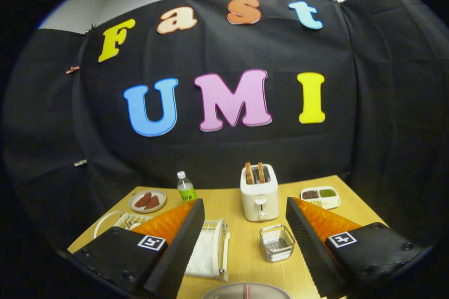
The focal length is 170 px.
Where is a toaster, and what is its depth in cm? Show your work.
Pixel: (259, 193)
Edges: (240, 194), (278, 191)
Size in pixels = sqrt((278 - 240)**2 + (194 - 191)**2) = 38 px
Real size ~ 11.5 cm
Depth = focal length * real size / size in pixels = 170 * 11.5 / 38 = 51.4 cm
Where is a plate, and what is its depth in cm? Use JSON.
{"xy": [158, 193], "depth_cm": 71.0}
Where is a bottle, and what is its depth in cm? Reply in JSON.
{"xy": [186, 188], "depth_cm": 55.5}
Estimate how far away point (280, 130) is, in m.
0.820
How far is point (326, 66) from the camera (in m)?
0.767
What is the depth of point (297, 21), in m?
0.699
